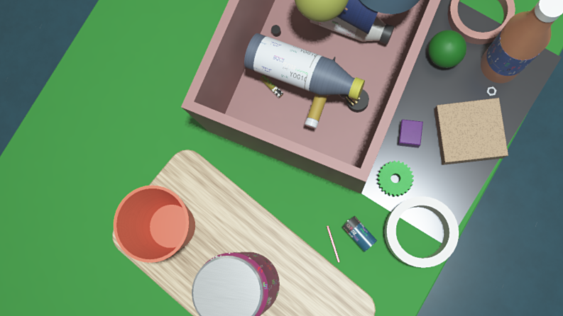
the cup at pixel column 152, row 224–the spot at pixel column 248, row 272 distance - 7.4 inches
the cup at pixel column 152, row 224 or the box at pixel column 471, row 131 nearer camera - the cup
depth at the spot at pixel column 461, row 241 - 67.5 inches
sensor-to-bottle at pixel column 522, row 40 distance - 30.1 inches
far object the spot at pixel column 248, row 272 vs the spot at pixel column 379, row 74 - the spot at pixel column 379, row 74
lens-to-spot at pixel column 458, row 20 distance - 36.0 inches
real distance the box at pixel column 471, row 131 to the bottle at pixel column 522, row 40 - 6.5 inches
